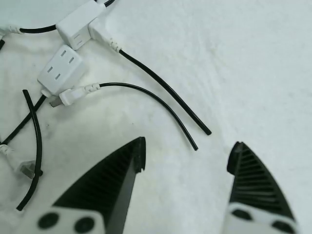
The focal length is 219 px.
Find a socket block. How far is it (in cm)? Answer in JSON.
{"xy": [61, 68], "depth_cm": 22.4}
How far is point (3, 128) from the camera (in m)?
0.239
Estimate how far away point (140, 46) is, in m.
0.240
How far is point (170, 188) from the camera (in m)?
0.215
